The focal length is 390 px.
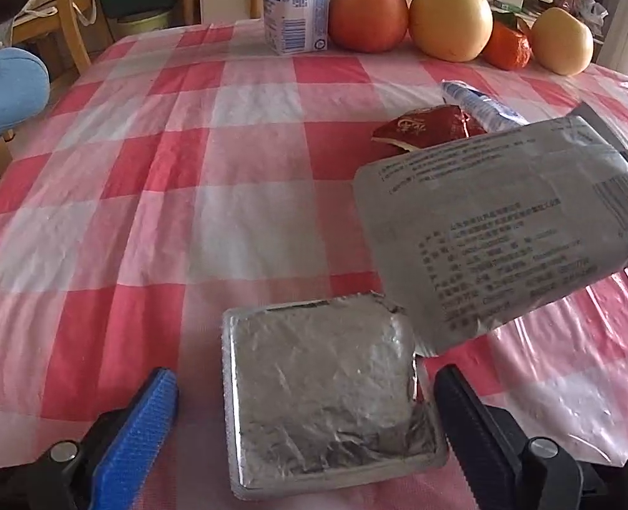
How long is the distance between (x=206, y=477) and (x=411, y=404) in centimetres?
6.5

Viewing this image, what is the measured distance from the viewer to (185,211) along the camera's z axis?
0.17 metres

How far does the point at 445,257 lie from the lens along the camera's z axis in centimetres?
13.1

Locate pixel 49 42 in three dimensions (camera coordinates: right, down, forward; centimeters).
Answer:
(-116.8, -96.1, 120.7)

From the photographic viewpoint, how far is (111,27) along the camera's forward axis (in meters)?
1.16

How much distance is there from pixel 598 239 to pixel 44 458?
179 millimetres

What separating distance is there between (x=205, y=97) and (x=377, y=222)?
6.49 inches

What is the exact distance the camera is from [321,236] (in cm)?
16.2

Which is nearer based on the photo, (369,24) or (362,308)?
(362,308)

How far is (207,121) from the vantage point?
0.22 m

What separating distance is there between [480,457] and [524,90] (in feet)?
1.07

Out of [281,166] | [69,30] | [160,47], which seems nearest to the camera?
[281,166]

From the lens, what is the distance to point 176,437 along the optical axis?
0.10 metres

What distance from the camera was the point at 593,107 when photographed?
29.3 cm

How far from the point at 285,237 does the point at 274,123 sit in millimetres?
92

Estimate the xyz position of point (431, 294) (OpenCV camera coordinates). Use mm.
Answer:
(40, 14, 127)

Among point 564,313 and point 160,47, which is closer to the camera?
point 564,313

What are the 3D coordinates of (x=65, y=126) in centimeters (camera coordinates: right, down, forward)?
(-18.1, -9.6, 22.7)

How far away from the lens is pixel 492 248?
12.5 centimetres

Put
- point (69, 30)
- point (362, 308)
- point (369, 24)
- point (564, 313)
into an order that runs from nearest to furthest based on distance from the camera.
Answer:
1. point (362, 308)
2. point (564, 313)
3. point (369, 24)
4. point (69, 30)

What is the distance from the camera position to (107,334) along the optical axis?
0.13 metres

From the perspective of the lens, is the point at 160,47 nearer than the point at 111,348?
No

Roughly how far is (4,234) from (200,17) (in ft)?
4.28
